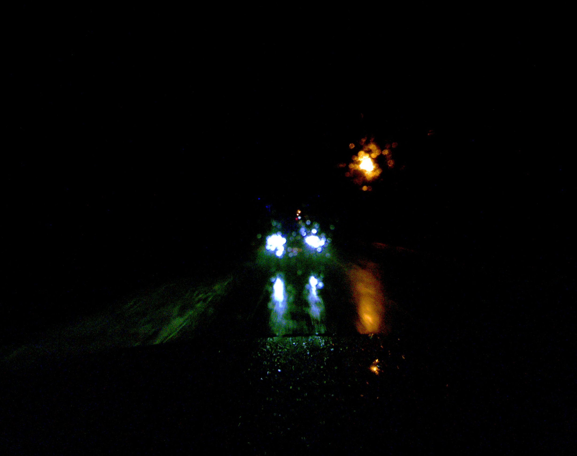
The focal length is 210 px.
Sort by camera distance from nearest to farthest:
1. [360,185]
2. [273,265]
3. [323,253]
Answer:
[273,265] → [323,253] → [360,185]

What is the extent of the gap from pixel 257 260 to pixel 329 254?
372 centimetres

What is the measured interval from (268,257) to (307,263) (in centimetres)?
276

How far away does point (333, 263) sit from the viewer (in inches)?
340

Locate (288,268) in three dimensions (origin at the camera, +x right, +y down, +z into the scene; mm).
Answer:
(-10, 1532, 8183)

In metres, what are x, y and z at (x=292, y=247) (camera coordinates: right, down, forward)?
(0.16, 0.80, 8.72)

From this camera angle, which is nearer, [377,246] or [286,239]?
[286,239]

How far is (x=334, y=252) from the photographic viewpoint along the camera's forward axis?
1174 cm

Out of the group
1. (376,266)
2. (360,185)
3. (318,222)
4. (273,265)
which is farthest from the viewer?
(318,222)

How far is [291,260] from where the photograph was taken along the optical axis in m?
9.11

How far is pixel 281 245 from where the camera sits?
856cm

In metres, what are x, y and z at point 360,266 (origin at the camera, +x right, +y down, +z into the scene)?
(2.67, 1.44, 7.81)

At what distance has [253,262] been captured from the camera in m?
9.39

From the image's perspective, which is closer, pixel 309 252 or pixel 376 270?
pixel 376 270

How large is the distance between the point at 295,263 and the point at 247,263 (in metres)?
2.21

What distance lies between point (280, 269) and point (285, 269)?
366 mm

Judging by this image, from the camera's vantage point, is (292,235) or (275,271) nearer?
(275,271)

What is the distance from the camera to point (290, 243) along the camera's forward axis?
342 inches

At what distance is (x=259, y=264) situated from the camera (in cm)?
899

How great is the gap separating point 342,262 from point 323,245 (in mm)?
7220

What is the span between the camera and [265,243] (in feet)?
59.5

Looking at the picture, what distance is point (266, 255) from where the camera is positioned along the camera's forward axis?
11.6 m

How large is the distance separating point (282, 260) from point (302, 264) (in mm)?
1359
